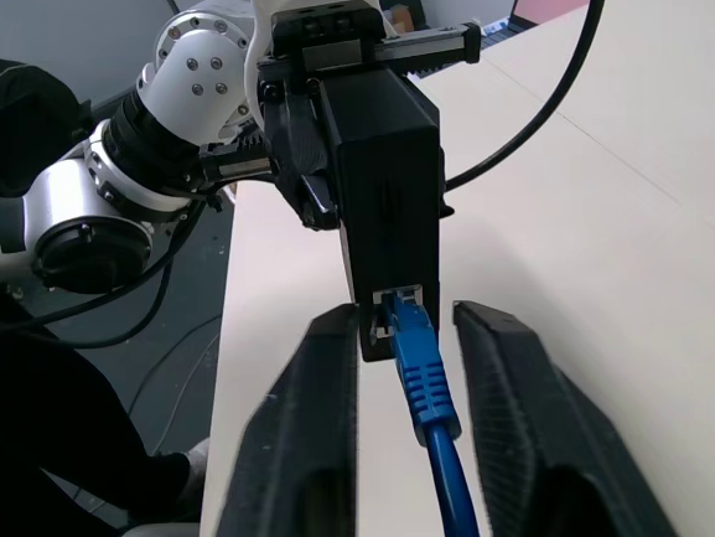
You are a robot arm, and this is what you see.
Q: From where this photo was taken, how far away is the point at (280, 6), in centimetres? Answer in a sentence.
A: From the lens, the point at (280, 6) is about 15.5 cm away.
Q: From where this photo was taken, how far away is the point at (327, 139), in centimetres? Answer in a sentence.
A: From the lens, the point at (327, 139) is about 12.4 cm away.
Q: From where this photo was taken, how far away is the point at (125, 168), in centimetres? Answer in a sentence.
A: From the lens, the point at (125, 168) is about 26.0 cm away.
